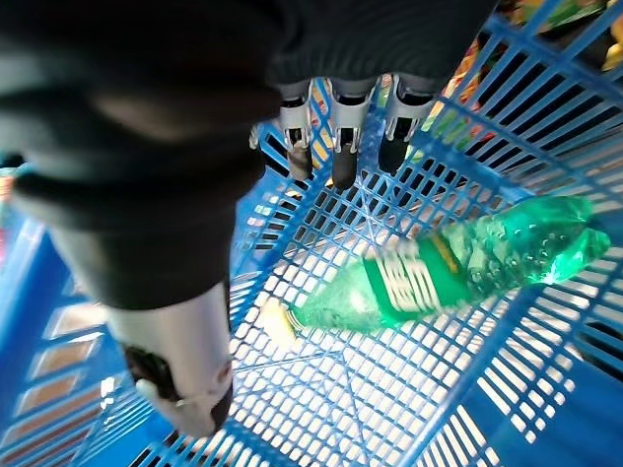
Query: Tell me how far into the scene the surface at x=308, y=443 sits, measured from the camera. Use m.
Result: The camera is 0.302m from the surface at x=308, y=443.
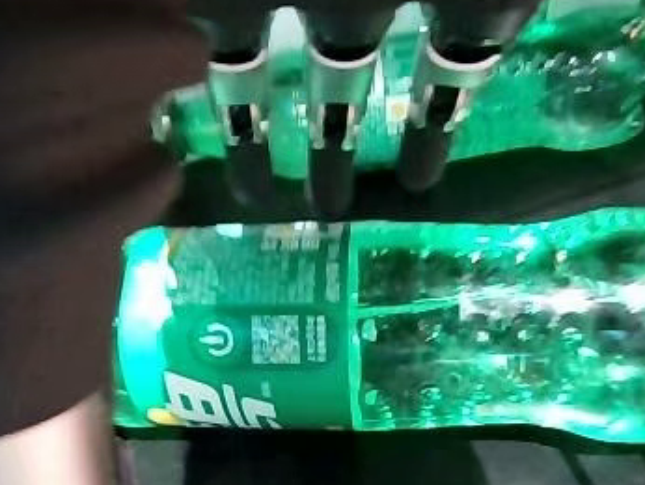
Query: Tell me how far into the scene the surface at x=176, y=252 sits, measured from the camera. Use m.
Result: The camera is 0.165m from the surface at x=176, y=252.
